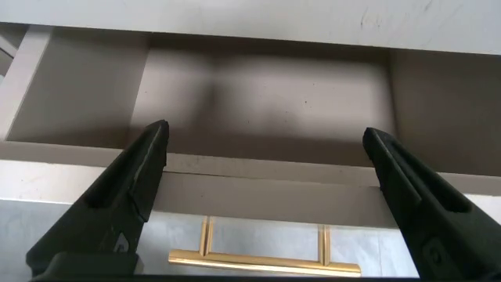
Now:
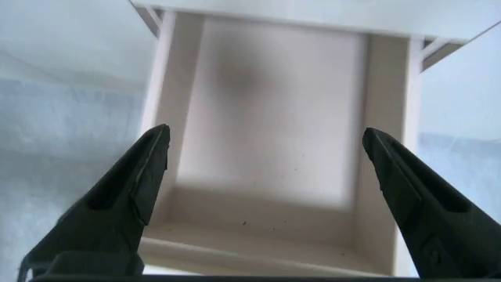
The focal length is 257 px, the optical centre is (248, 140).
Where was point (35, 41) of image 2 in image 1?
out of view
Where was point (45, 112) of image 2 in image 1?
out of view
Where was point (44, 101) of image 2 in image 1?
out of view
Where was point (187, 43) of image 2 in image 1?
[98, 103]
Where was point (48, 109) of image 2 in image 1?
out of view
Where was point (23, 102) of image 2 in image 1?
out of view
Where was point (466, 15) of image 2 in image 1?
out of view
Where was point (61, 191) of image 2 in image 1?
out of view
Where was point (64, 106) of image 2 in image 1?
out of view
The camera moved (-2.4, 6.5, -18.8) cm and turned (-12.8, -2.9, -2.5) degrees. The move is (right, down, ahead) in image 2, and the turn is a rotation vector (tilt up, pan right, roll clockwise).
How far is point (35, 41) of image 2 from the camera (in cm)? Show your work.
Match in image 1: out of view, so can't triangulate
Depth ~ 44.4 cm
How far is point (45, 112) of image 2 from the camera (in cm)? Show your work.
Match in image 1: out of view, so can't triangulate
Depth ~ 87.5 cm
